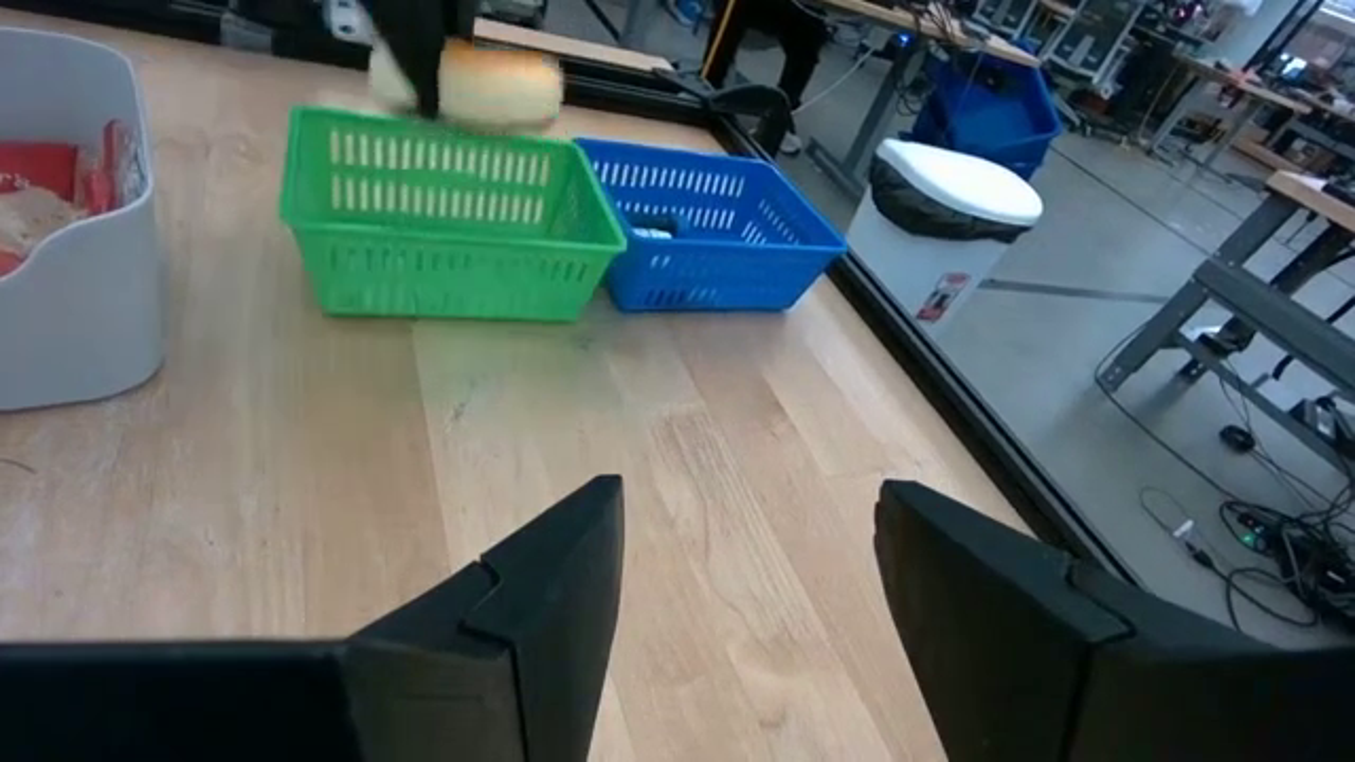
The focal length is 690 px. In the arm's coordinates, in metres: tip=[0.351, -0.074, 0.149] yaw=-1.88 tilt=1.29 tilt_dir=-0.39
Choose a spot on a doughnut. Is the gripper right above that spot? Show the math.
Doughnut: at (500, 85)
Going straight down, the gripper lands: below the image
Gap right in the image: about -0.089 m
Gap up in the image: about 0.240 m
Image right, in the arm's axes = (cos(yaw), sin(yaw)) = (cos(-1.88), sin(-1.88)) = (-0.304, -0.953)
Image up, in the arm's axes = (-sin(yaw), cos(yaw)) = (0.953, -0.304)
Move = gap right * image right + gap up * image up = -0.089 * (-0.304, -0.953) + 0.240 * (0.953, -0.304) = (0.256, 0.012) m
Target = tip + move = (0.351, -0.074) + (0.256, 0.012) = (0.607, -0.062) m
Length of the move = sqrt(0.256^2 + 0.012^2) = 0.256 m
Lined up (within 0.02 m)? 0.256 >= 0.02, so no
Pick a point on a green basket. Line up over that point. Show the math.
Green basket: at (445, 214)
Going straight down, the gripper lands: below the image
Gap right in the image: about -0.122 m
Gap up in the image: about 0.299 m
Image right, in the arm's axes = (cos(yaw), sin(yaw)) = (cos(-1.88), sin(-1.88)) = (-0.304, -0.953)
Image up, in the arm's axes = (-sin(yaw), cos(yaw)) = (0.953, -0.304)
Move = gap right * image right + gap up * image up = -0.122 * (-0.304, -0.953) + 0.299 * (0.953, -0.304) = (0.322, 0.025) m
Target = tip + move = (0.351, -0.074) + (0.322, 0.025) = (0.673, -0.049) m
Length of the move = sqrt(0.322^2 + 0.025^2) = 0.323 m
Lined up before the move (within 0.02 m)? 0.323 >= 0.02, so no
